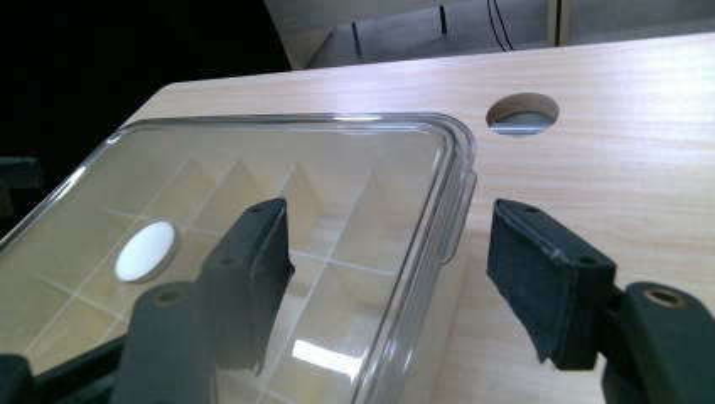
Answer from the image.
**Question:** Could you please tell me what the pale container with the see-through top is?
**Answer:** It is a plastic storage box divided into compartments.

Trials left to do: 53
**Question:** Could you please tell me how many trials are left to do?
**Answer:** There are 53 trials left to do.

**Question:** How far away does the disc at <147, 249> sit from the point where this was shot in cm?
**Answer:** 18.5

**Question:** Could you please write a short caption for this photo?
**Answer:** A robot gripper reaches towards the edge of a clear-topped storage box on a pale wooden table.

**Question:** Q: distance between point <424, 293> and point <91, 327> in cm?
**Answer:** 22.3

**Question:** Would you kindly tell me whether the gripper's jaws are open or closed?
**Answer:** The gripper's jaws are open, with a wide gap between them.

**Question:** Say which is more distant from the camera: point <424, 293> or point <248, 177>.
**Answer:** point <248, 177>

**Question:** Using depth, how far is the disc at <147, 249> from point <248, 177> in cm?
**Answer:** 10.3

